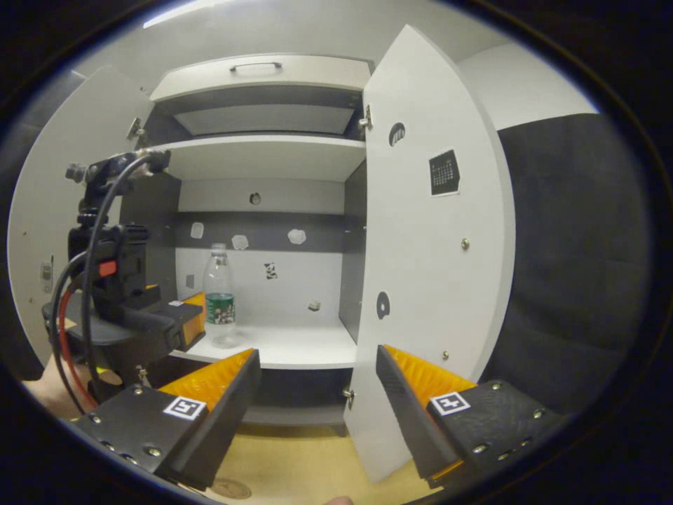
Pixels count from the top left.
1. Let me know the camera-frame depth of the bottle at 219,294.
~37.9 centimetres
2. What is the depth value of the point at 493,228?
~12.1 centimetres
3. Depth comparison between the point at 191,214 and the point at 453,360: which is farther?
The point at 191,214
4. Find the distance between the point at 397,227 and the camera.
~26.6 centimetres
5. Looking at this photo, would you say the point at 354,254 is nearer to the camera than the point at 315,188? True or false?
True
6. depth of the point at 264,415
~38.6 centimetres
